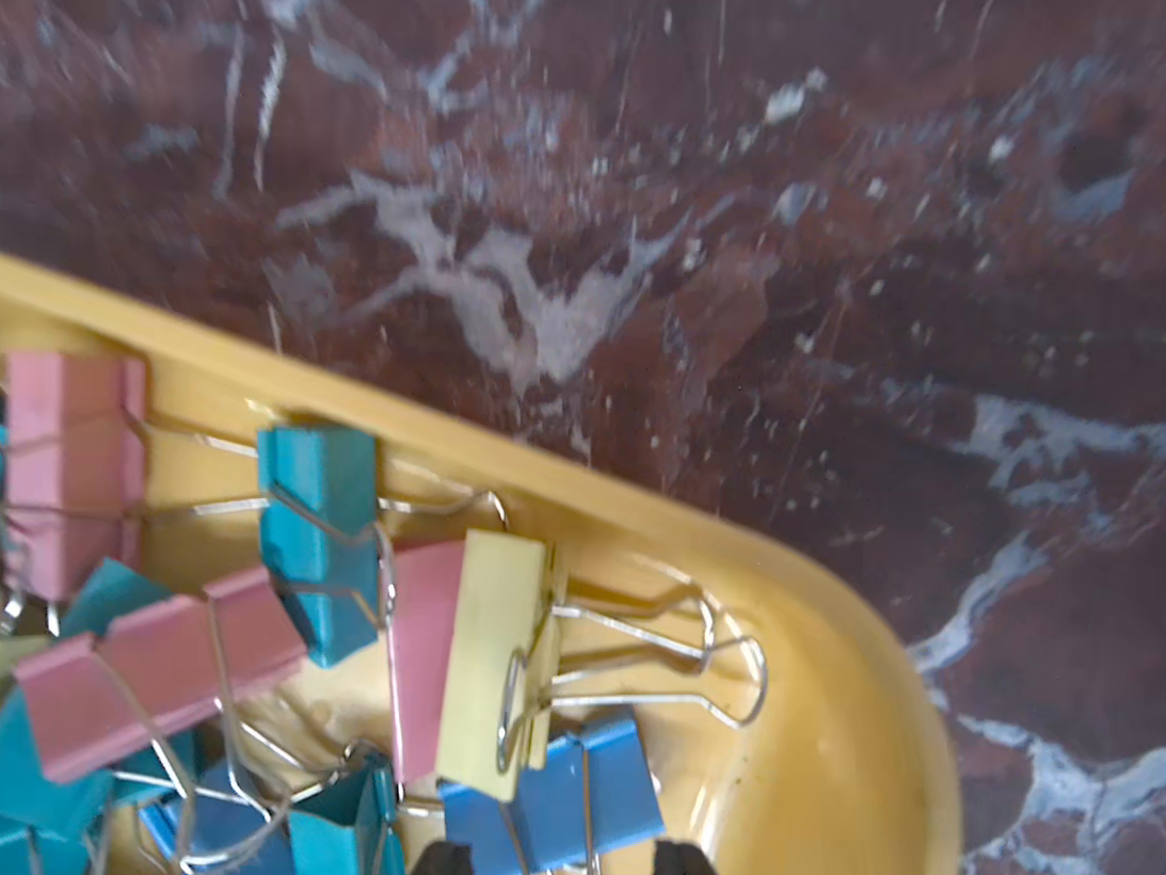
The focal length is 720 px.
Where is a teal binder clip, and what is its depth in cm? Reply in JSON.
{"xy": [342, 840], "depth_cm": 15.9}
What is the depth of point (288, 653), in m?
0.159
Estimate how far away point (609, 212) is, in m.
0.176
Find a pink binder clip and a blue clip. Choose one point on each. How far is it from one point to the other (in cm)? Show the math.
Pink binder clip: at (179, 653), depth ≈ 15.5 cm
Blue clip: at (315, 462), depth ≈ 16.1 cm
Difference in the image plane ≈ 4.7 cm
Depth difference = 16.1 - 15.5 = 0.6 cm
Total distance = √(difference in the image plane² + depth difference²) = √(4.7² + 0.6²) = 4.7 cm
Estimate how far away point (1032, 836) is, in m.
0.185
